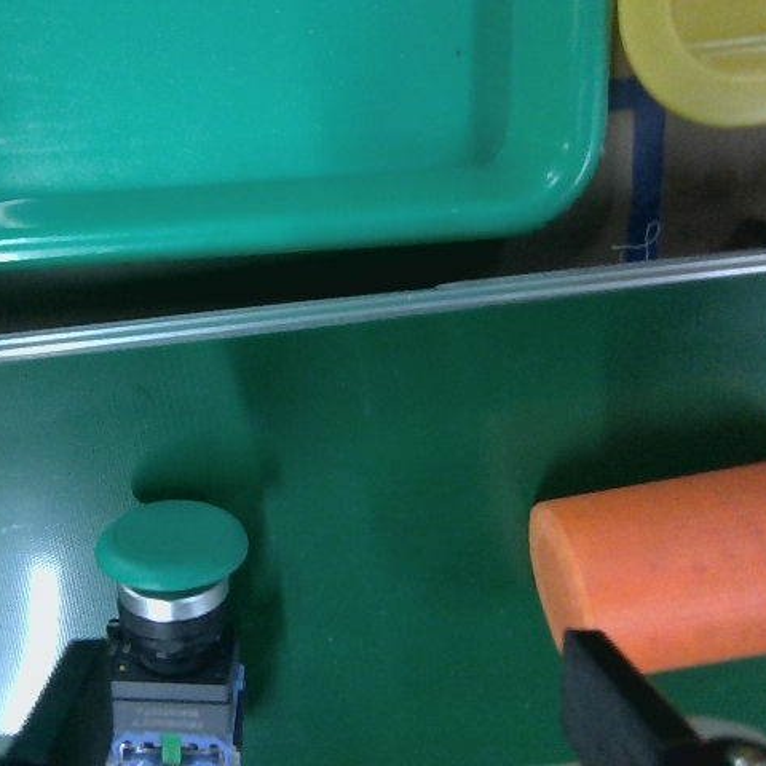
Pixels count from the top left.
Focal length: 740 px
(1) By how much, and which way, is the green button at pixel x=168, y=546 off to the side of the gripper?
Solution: Left by 3.9 cm
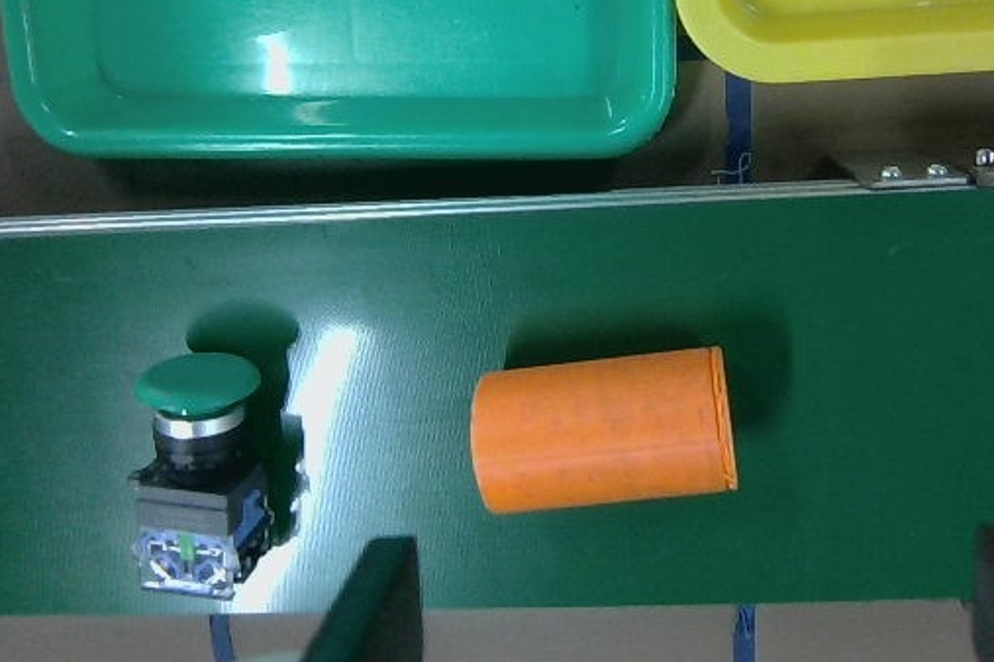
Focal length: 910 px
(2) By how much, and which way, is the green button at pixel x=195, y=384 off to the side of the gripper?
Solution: Left by 15.7 cm
